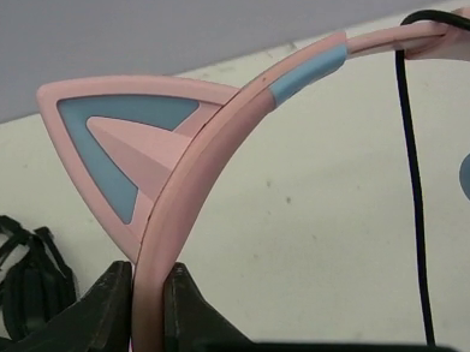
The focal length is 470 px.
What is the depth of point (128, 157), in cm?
12.5
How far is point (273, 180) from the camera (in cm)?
47.8
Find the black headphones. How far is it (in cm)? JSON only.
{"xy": [37, 287], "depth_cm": 37.5}
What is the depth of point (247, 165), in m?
0.491
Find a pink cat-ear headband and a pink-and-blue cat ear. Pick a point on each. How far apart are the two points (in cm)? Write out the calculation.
Pink cat-ear headband: pixel (144, 143), depth ≈ 12.5 cm
Pink-and-blue cat ear: pixel (120, 131), depth ≈ 12.5 cm
Difference across the image ≈ 0.7 cm
Depth difference = 12.5 - 12.5 = 0.0 cm
Distance = √(difference across the image² + depth difference²) = √(0.7² + 0.0²) = 0.7 cm
